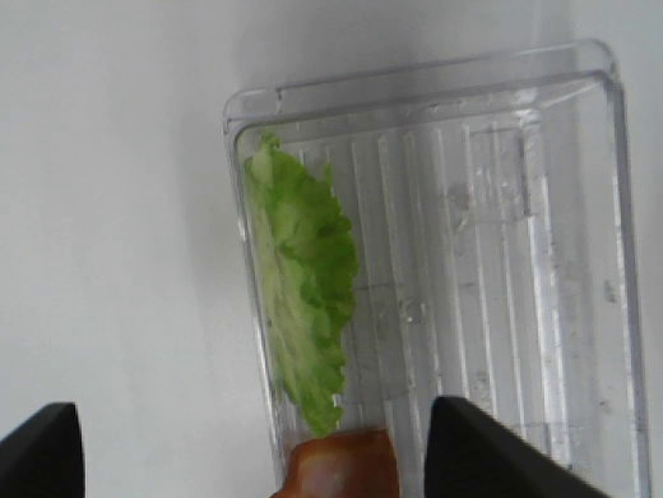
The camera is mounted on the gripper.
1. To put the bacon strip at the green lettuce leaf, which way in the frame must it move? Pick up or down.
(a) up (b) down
a
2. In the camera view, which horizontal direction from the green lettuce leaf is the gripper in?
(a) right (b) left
b
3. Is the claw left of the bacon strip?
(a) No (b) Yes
b
